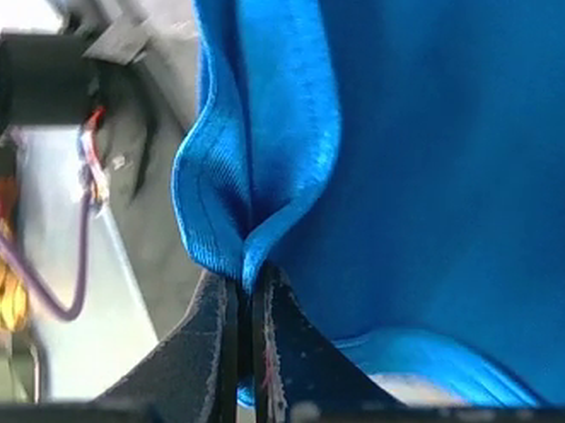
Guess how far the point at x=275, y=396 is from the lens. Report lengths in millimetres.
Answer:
79 millimeters
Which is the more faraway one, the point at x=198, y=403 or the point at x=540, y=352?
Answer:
The point at x=540, y=352
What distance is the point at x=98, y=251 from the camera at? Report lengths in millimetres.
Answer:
494 millimeters
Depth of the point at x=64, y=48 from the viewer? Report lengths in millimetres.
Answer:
403 millimeters
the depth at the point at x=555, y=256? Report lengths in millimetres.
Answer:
151 millimeters
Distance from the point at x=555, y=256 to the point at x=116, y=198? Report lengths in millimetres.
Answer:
315 millimeters
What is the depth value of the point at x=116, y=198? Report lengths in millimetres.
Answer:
418 millimeters
